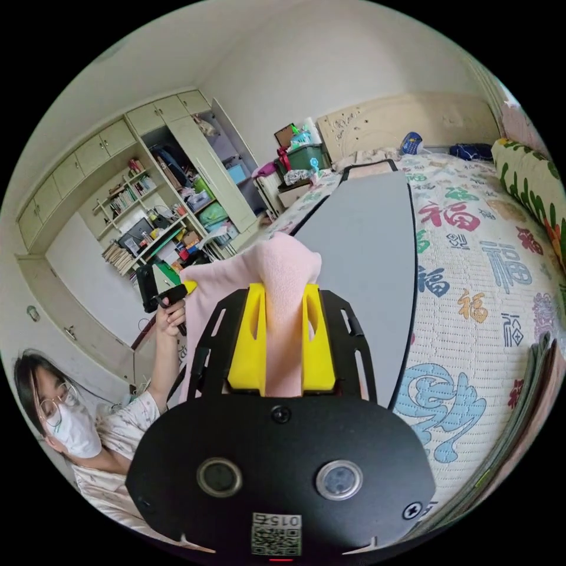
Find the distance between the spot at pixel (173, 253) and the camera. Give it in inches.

The depth is 96.9 in.

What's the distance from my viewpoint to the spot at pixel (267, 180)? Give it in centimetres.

About 220.7 cm.

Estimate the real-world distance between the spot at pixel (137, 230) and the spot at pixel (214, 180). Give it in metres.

Approximately 1.557 m.

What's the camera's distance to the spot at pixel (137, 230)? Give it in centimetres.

The depth is 201.0 cm.

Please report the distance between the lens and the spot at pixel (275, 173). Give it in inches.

Approximately 86.4 in.

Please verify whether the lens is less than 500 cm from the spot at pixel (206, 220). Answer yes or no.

Yes

